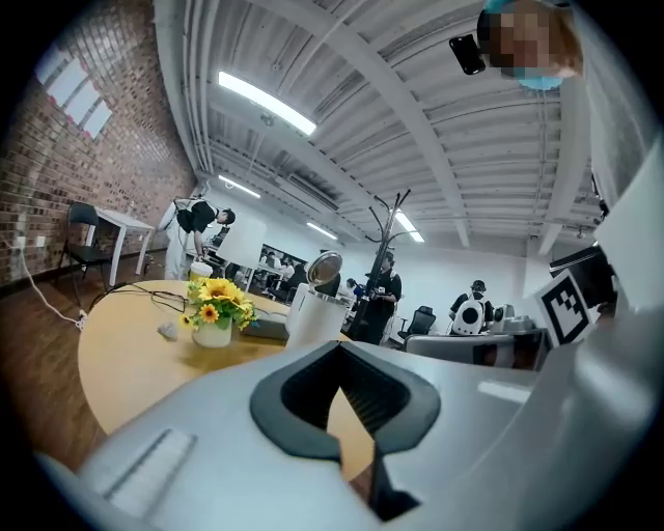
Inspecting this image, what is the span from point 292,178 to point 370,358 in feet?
11.62

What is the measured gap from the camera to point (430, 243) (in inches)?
139.63

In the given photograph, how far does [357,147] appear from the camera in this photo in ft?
6.64

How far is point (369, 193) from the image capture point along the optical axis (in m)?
3.10

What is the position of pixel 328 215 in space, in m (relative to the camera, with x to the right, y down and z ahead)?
(-0.209, -1.411, 4.355)

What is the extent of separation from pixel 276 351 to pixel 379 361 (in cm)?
46.4

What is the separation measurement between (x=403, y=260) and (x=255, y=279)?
4.33 metres

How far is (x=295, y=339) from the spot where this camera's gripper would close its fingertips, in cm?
34.0

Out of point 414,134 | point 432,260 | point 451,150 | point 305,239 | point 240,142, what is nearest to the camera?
point 414,134

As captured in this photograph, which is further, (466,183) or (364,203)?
(364,203)

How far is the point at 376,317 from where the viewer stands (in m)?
1.81

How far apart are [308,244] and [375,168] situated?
3.21 meters

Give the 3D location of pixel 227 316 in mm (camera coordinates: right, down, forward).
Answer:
(-257, 125, 320)

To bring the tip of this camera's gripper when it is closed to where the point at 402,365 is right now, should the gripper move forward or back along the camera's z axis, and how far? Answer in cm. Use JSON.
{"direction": "back", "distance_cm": 4.3}

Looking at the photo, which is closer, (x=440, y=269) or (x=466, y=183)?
(x=466, y=183)

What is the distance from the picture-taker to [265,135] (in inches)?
73.90

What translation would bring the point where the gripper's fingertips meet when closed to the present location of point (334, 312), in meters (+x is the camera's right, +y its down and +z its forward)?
(-0.011, 0.070, 0.281)

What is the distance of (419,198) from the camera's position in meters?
2.62

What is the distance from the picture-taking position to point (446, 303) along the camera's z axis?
2912 mm

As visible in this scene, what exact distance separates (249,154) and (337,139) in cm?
214.5

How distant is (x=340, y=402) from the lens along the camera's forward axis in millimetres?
301

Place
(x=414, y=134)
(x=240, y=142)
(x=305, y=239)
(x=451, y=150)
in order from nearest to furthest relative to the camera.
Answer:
(x=414, y=134) → (x=451, y=150) → (x=240, y=142) → (x=305, y=239)

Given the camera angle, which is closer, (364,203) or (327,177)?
(327,177)

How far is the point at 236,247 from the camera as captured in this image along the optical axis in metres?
0.46

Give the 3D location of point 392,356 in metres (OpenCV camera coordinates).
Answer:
(0.033, 0.054, 0.081)

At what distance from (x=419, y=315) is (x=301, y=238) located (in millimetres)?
3989

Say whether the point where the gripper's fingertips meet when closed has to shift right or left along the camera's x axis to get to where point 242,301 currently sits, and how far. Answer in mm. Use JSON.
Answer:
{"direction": "left", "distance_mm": 259}
